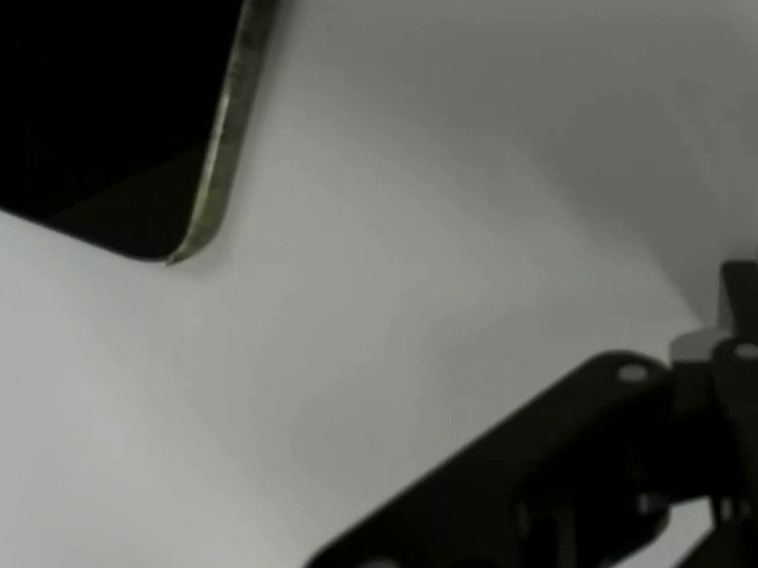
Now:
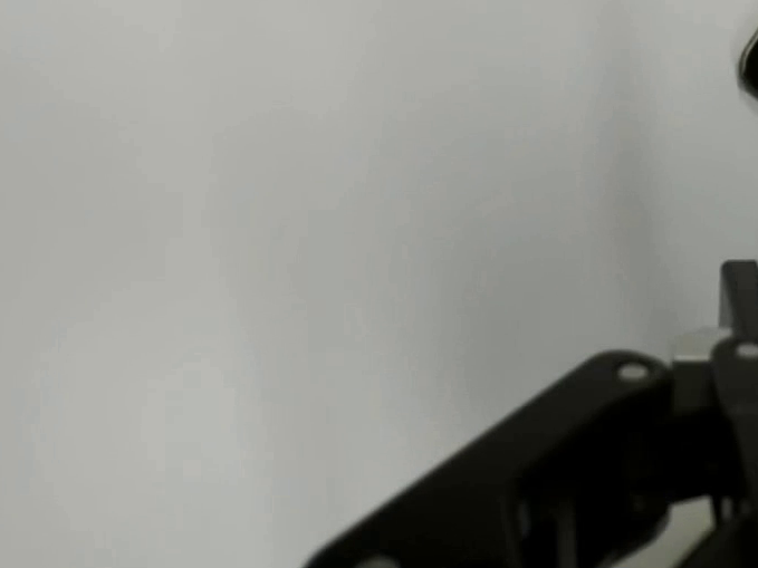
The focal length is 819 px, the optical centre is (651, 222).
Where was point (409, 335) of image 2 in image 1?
out of view
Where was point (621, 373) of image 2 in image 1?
on the gripper
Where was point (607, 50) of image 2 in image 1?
out of view
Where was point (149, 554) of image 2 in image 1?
out of view
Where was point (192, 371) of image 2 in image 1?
out of view
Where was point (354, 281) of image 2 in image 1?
out of view
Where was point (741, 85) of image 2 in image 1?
out of view
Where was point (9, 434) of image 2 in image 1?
out of view
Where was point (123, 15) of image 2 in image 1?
out of view
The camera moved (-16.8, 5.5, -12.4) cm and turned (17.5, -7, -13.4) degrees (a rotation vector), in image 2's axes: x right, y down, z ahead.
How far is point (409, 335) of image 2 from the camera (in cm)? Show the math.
Same point in image 1: out of view, so can't triangulate
Depth ≈ 33.5 cm
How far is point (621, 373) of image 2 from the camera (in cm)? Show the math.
Same point in image 1: it moves with the camera, so can't triangulate
Depth ≈ 12.0 cm
